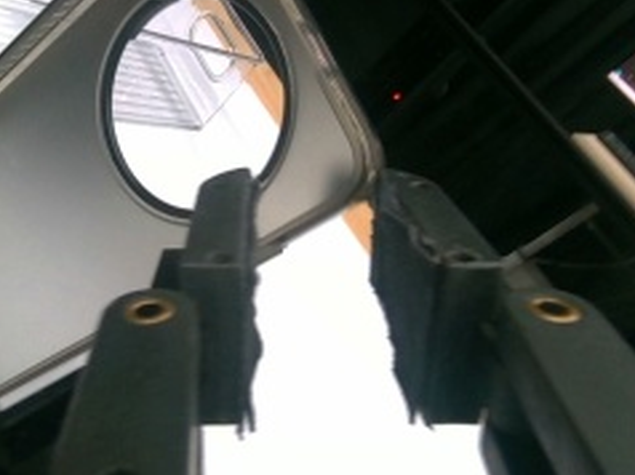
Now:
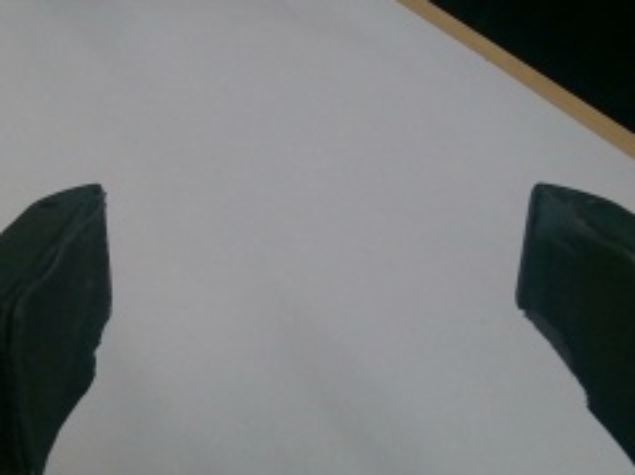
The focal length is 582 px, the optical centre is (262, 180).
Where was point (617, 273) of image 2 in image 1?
on the gripper
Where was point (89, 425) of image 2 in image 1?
out of view
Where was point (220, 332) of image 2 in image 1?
out of view
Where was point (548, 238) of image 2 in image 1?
on the gripper
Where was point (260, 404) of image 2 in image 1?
out of view
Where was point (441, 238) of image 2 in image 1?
out of view
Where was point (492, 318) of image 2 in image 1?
out of view
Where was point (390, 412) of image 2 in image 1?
out of view
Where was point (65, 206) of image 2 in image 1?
on the gripper
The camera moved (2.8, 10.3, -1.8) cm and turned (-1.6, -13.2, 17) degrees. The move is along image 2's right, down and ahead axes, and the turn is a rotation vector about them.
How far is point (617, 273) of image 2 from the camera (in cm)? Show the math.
In image 1: it moves with the camera, so can't triangulate
Depth ~ 7.5 cm
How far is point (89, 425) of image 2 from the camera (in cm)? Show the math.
In image 1: out of view, so can't triangulate
Depth ~ 16.6 cm
